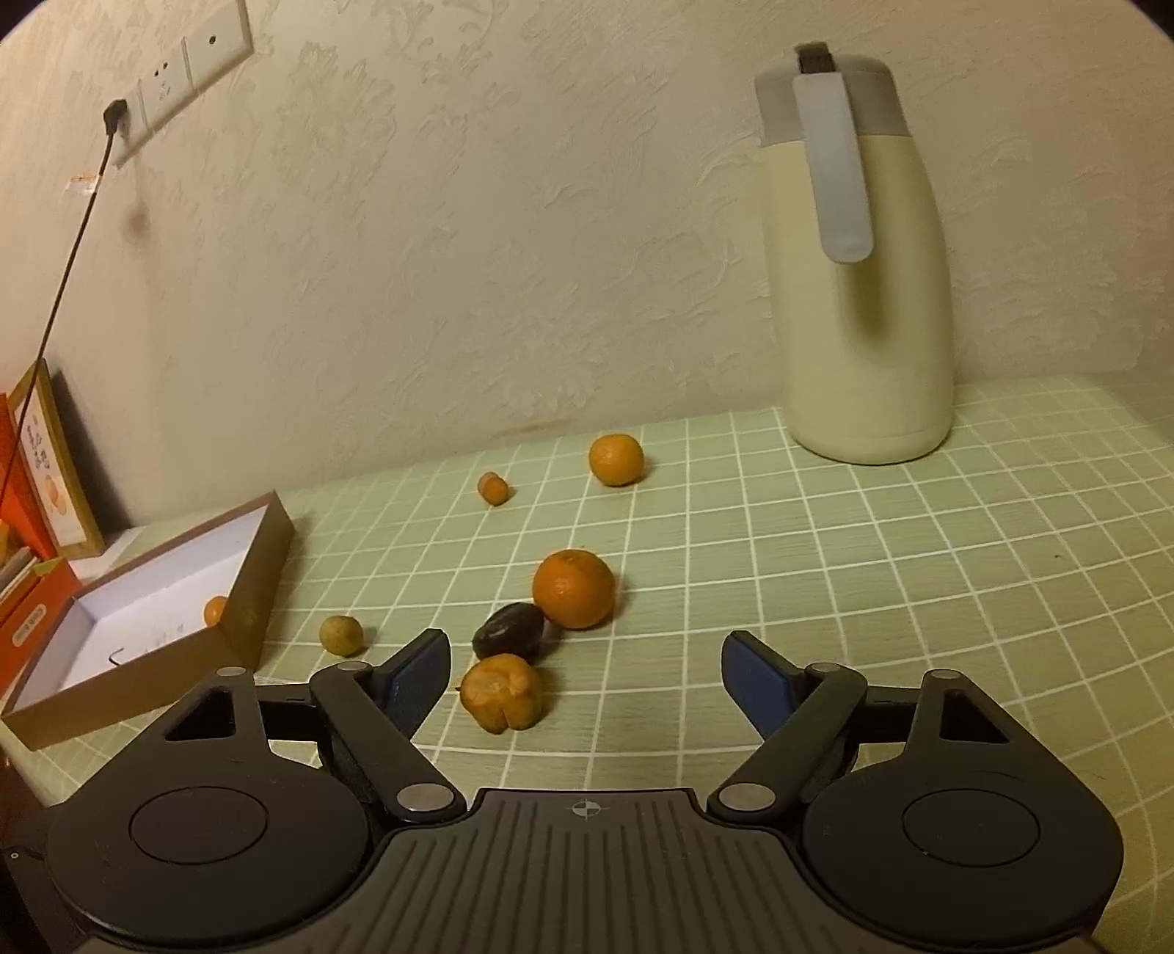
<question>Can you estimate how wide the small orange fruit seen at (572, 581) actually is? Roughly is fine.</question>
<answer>4 centimeters</answer>
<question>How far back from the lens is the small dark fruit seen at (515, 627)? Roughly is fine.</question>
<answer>26 centimeters</answer>
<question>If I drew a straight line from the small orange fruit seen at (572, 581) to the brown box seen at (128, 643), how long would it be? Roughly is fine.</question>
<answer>45 centimeters</answer>
